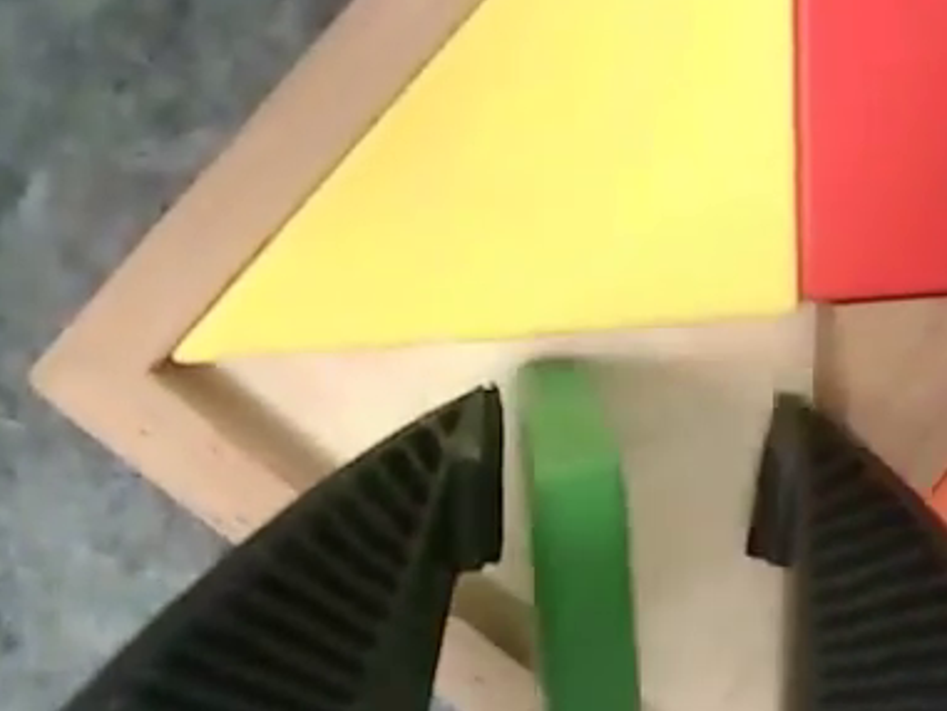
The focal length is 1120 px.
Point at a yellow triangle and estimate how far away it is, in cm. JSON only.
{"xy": [582, 172], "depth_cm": 12.2}
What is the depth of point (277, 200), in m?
0.12
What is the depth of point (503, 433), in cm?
13.2
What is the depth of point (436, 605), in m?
0.10
